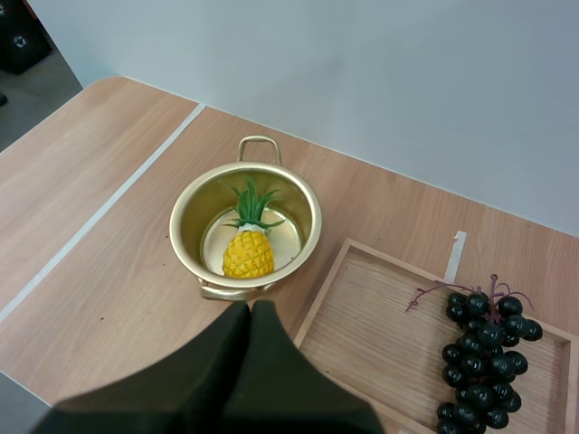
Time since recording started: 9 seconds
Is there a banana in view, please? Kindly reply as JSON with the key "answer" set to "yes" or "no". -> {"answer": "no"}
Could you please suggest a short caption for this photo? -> Toy pineapple in a golden pot
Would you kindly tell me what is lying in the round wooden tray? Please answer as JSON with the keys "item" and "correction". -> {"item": "a bunch of dark grapes", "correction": "The wooden tray is rectangular, not round."}
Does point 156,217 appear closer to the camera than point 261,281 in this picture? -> no
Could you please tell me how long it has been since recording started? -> 9 seconds
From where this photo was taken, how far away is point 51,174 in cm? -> around 51.9 cm
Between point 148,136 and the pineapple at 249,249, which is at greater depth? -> point 148,136
